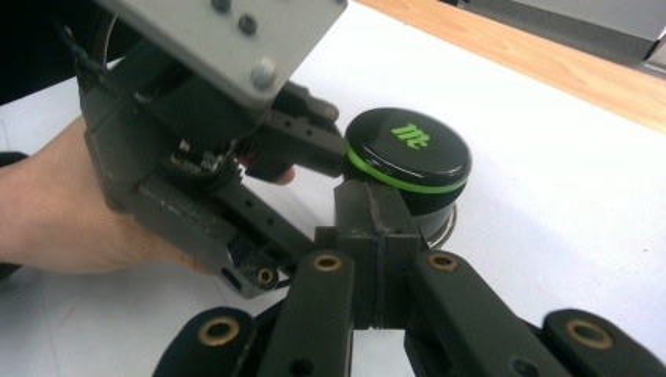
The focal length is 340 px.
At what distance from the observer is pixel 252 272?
9.3 centimetres

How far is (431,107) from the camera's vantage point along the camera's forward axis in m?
0.281

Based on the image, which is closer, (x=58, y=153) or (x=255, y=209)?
(x=255, y=209)

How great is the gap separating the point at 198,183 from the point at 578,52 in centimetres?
39.7

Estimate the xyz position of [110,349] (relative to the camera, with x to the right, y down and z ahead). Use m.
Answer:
(-0.124, 0.090, 0.189)

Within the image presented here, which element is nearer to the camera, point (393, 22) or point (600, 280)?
point (600, 280)

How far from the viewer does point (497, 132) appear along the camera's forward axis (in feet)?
0.835

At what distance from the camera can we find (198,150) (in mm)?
88

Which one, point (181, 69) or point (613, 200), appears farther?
point (613, 200)

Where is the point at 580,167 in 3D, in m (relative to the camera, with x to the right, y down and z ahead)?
(0.166, -0.014, 0.227)

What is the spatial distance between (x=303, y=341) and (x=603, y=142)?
0.270m

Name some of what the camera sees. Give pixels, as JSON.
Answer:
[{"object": "black lid", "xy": [407, 150]}]

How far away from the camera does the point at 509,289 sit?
185mm

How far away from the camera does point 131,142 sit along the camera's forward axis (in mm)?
87

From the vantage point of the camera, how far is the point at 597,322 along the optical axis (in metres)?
0.068

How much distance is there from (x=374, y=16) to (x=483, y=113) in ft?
0.627

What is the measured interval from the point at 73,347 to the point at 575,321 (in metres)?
0.241

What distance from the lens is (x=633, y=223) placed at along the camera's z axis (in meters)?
0.200
